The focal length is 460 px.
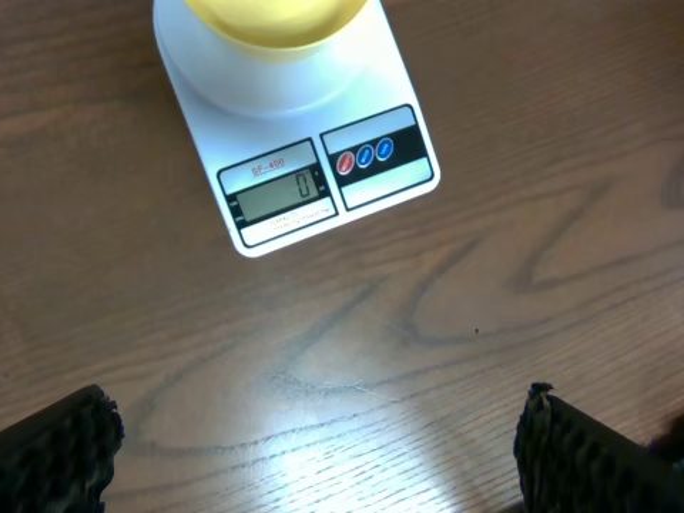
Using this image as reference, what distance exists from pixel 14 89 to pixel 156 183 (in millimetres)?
114

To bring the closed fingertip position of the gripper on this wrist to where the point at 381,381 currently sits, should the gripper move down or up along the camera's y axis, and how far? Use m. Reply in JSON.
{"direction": "down", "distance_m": 0.056}

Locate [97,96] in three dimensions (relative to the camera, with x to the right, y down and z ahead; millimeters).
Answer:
(-169, -111, 310)

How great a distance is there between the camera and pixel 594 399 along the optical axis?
1.167 ft

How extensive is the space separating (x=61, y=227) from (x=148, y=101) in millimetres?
105

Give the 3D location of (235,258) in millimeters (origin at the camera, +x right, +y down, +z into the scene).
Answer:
(-74, 2, 321)

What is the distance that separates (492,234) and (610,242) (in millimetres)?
95

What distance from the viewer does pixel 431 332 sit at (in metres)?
0.339

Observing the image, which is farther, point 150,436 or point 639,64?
point 639,64

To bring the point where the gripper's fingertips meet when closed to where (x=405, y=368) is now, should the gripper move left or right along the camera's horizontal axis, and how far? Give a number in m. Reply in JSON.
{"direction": "right", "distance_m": 0.050}

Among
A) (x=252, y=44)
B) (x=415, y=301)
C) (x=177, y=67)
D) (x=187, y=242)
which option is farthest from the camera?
(x=415, y=301)

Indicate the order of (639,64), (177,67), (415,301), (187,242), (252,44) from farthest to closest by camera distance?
(639,64) → (415,301) → (187,242) → (177,67) → (252,44)

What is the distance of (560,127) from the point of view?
14.09 inches

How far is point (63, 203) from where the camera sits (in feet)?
1.002

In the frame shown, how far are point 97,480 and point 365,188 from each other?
0.828 feet

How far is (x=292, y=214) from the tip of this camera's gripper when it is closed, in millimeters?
226

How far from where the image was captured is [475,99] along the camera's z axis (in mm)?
349

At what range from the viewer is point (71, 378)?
303mm

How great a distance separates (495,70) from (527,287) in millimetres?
164

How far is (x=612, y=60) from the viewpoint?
1.199 ft

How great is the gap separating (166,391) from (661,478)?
303 mm

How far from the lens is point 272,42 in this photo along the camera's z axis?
244mm

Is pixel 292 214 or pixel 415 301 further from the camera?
pixel 415 301

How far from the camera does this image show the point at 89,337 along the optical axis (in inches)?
12.03

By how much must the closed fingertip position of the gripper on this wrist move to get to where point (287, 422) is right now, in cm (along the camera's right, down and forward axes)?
(-3.4, 8.3, 22.8)

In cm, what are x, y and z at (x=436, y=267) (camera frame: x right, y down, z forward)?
(6.9, 0.8, 34.1)

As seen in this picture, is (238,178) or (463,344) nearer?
(238,178)
